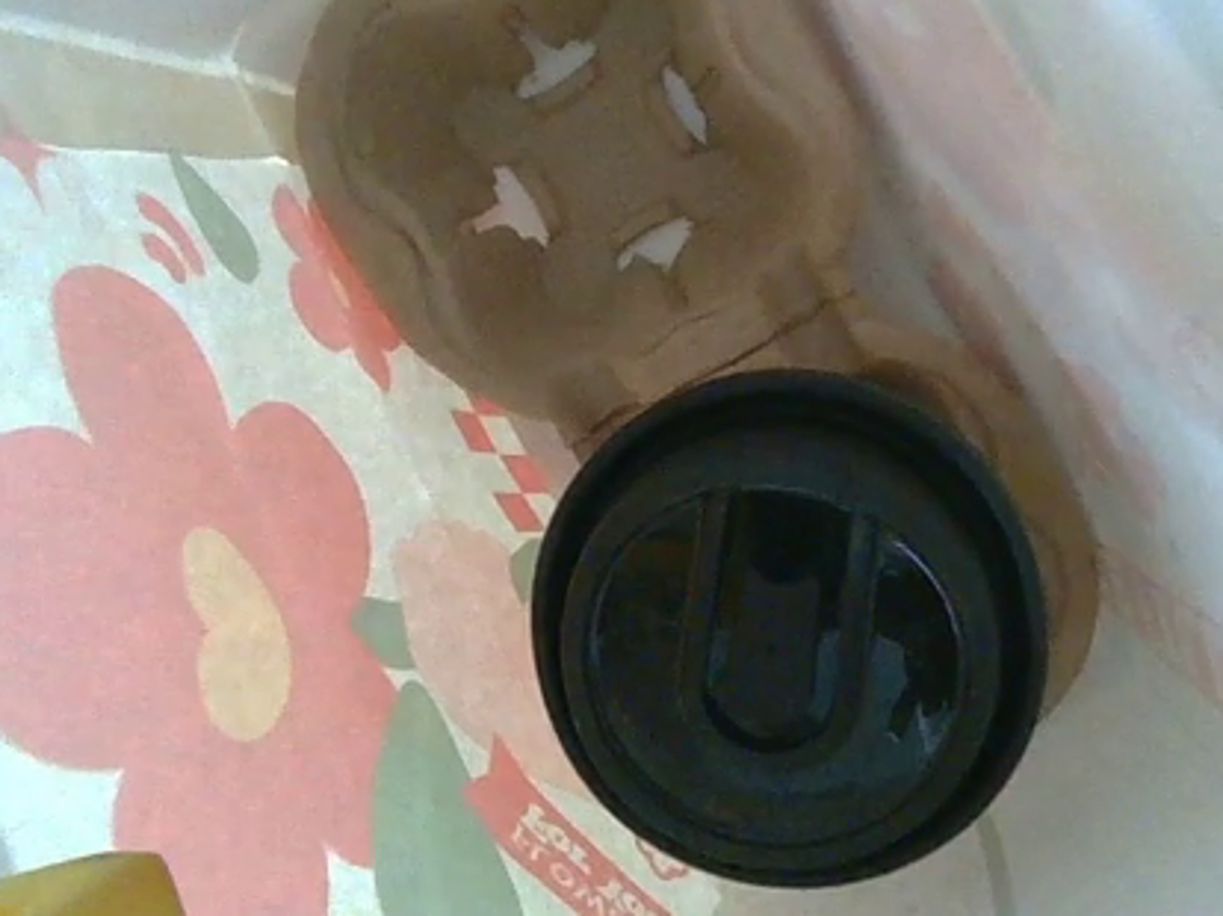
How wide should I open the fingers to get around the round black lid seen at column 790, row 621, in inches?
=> I'd say 3.3 in.
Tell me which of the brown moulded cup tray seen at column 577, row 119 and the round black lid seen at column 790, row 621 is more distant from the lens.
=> The brown moulded cup tray sits farther back.
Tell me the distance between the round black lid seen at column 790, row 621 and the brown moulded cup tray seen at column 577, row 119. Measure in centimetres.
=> My estimate is 15.6 cm.
